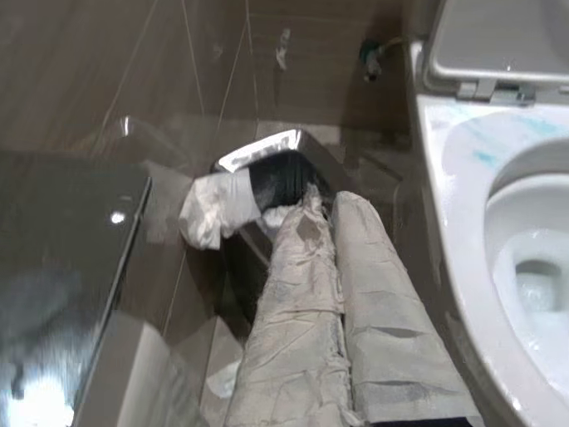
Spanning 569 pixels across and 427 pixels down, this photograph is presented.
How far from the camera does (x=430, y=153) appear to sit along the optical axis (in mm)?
643

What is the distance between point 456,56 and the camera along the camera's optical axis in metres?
0.64

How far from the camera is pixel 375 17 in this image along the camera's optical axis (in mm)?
1038

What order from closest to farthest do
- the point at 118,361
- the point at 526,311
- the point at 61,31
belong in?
the point at 118,361 < the point at 61,31 < the point at 526,311

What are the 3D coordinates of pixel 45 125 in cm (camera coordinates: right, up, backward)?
(-15.2, 5.6, -34.1)

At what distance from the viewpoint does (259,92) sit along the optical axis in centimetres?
123.8

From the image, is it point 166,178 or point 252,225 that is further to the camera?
point 252,225

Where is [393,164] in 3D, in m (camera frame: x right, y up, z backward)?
(0.241, 0.106, -1.211)

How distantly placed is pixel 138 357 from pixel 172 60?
0.40 metres

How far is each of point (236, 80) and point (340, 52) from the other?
0.24 m

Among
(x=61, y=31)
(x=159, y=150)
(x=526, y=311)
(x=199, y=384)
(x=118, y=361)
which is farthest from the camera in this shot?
(x=199, y=384)

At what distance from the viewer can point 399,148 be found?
123.7cm

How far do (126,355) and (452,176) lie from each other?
45.0 cm

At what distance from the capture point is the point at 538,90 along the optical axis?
2.161 feet

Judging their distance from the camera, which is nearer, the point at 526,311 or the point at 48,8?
the point at 48,8

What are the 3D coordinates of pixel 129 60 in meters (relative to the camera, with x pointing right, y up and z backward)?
(-0.137, 0.134, -0.479)

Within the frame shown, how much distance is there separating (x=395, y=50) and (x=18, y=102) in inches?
34.22

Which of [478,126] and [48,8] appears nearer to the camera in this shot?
[48,8]

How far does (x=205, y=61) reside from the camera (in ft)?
2.53

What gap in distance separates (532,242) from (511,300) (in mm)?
92

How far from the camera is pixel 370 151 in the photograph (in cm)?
124.0

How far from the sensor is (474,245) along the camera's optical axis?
0.57 meters

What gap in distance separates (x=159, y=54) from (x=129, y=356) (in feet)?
1.21
